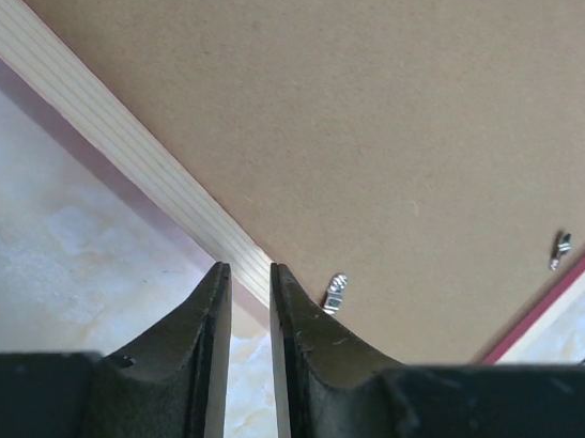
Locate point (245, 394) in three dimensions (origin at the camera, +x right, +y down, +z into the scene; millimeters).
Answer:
(-22, 81, 212)

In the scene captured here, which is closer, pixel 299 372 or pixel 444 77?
pixel 299 372

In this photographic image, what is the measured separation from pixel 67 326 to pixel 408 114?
5.99 inches

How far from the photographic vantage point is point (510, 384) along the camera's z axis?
34mm

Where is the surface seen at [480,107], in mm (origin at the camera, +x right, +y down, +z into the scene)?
(79, -48, 203)

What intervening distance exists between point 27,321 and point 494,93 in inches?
8.09

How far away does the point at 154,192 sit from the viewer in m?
0.143

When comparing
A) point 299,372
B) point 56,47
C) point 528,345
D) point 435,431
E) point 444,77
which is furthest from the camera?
point 528,345

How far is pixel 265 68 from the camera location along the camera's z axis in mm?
152

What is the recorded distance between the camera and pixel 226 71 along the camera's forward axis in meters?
0.146

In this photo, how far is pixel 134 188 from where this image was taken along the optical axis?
0.508 ft

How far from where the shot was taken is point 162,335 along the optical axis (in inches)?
3.41

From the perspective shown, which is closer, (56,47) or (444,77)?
(56,47)

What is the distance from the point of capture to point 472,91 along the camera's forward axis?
198 mm

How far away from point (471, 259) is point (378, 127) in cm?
9.3

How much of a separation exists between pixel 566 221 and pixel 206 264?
0.650 feet

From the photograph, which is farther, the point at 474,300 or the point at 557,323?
the point at 557,323

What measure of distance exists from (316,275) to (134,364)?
0.128m

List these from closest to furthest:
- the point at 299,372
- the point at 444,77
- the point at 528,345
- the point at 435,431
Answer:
the point at 435,431 < the point at 299,372 < the point at 444,77 < the point at 528,345

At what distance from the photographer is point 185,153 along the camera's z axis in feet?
0.487

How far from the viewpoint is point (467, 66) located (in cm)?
19.2

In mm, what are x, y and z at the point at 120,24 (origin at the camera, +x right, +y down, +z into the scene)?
(-49, -55, 126)

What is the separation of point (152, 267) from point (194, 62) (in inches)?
2.97
